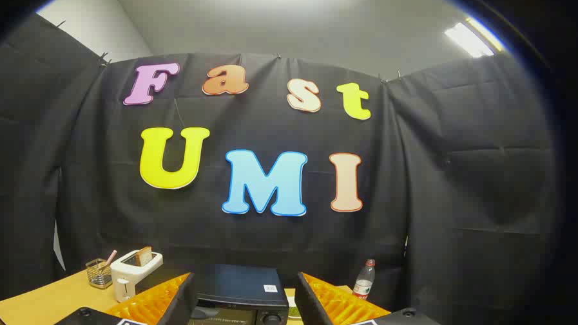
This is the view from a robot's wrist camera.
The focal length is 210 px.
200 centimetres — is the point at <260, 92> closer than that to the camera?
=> Yes
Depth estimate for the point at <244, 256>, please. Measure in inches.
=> Approx. 29 inches
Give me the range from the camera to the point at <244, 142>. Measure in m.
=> Approx. 0.86 metres
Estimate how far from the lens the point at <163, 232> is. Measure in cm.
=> Approx. 66 centimetres
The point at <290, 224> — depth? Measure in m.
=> Approx. 0.81 metres
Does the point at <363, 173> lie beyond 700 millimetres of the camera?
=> Yes
